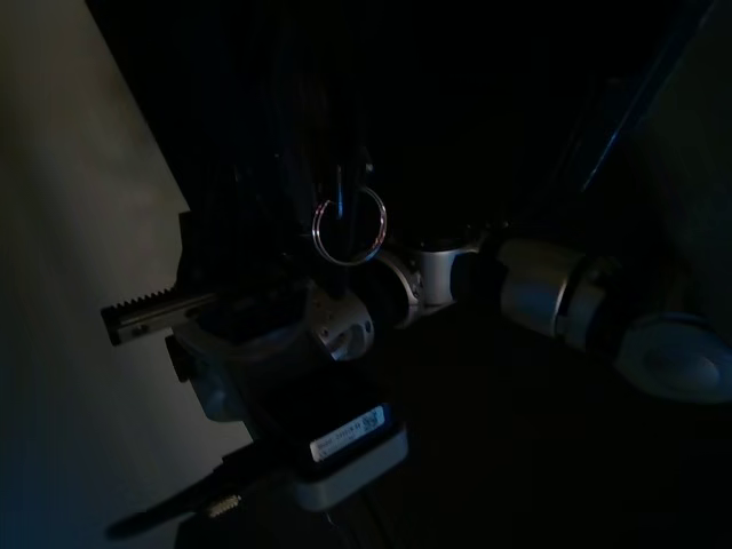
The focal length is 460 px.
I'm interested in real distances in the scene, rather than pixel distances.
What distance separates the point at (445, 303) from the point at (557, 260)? That's roughly 10.3 centimetres.
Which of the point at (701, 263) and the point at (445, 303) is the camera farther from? The point at (445, 303) is further away.
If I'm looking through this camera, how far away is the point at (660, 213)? It's roughly 24.1 centimetres from the lens.
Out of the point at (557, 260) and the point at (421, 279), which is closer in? That would be the point at (557, 260).
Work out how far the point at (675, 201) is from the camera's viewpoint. It's about 22.7 centimetres away.
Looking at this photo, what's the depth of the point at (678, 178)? About 22.0 centimetres.
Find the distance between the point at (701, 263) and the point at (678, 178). The distance is about 4.7 centimetres.
